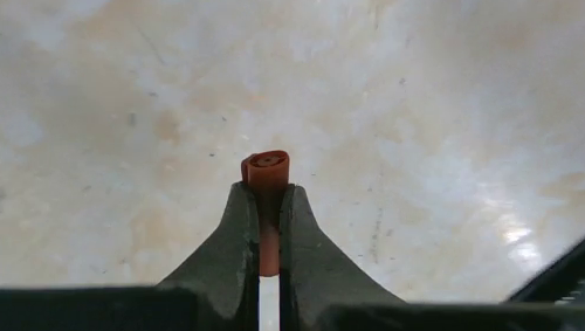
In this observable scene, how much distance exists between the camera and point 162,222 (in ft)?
0.719

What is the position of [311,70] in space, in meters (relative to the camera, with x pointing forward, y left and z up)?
(0.209, -0.008, 0.040)

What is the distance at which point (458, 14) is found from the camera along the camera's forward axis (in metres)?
0.216

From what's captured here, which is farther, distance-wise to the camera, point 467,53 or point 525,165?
point 525,165

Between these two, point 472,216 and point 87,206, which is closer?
point 87,206

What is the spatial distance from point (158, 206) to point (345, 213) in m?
0.087

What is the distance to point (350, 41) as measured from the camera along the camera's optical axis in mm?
208

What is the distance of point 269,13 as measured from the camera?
0.195m

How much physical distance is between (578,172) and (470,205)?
64mm

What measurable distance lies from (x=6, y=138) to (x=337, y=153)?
0.445ft

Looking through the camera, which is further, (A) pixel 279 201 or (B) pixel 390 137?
(B) pixel 390 137

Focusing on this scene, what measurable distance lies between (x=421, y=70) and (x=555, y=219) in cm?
12.6

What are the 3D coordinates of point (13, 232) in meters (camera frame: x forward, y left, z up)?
(0.203, 0.114, -0.027)

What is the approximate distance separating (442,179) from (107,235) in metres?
0.158

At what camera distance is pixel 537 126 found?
0.828 feet

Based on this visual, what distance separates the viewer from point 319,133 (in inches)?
8.74

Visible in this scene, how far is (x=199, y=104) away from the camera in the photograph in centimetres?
20.2

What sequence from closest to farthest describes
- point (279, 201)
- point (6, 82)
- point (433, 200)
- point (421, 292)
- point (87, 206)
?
point (279, 201), point (6, 82), point (87, 206), point (433, 200), point (421, 292)

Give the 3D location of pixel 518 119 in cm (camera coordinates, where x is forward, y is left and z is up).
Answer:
(24.7, -10.9, 2.2)

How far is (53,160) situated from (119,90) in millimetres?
39

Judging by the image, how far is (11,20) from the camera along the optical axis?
0.171 metres

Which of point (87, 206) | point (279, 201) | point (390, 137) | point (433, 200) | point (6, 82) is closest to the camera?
point (279, 201)

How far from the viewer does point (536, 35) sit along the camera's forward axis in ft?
0.756
